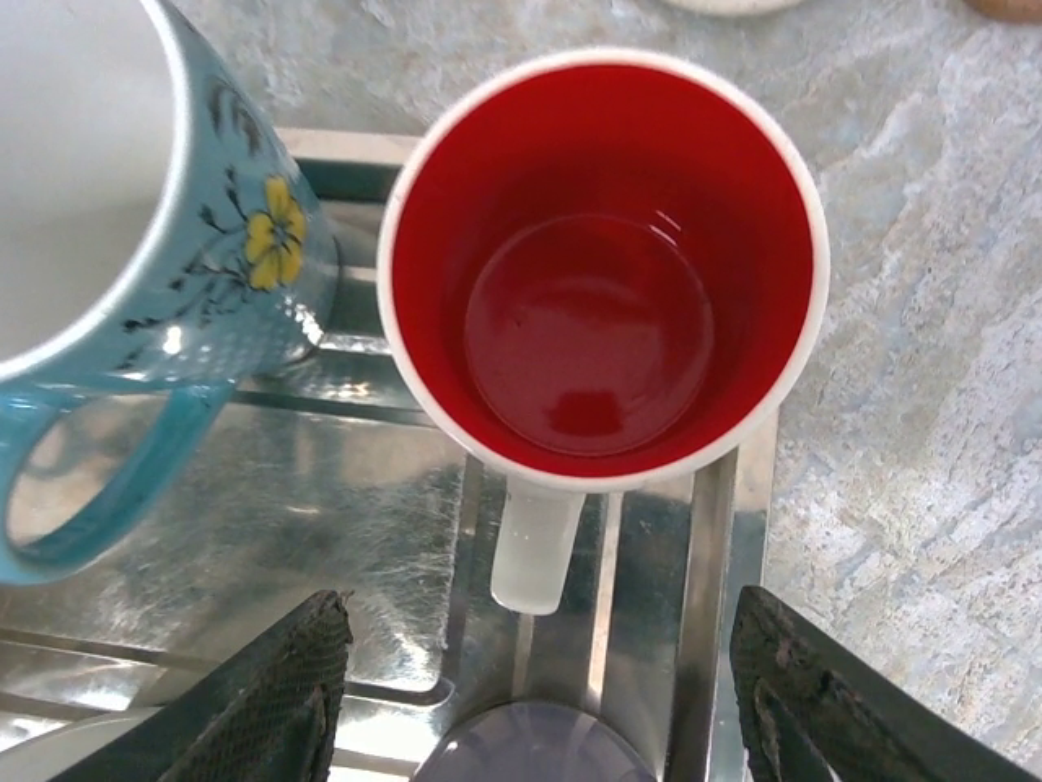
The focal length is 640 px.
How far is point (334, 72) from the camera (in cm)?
21.2
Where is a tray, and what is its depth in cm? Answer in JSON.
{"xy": [375, 538], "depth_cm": 19.8}
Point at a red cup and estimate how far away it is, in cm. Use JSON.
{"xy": [603, 269], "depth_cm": 18.9}
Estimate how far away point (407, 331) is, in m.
0.125
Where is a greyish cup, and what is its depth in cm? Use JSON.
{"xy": [521, 758], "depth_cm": 18.7}
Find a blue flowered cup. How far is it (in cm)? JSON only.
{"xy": [147, 245], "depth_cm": 10.0}
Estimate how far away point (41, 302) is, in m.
0.148
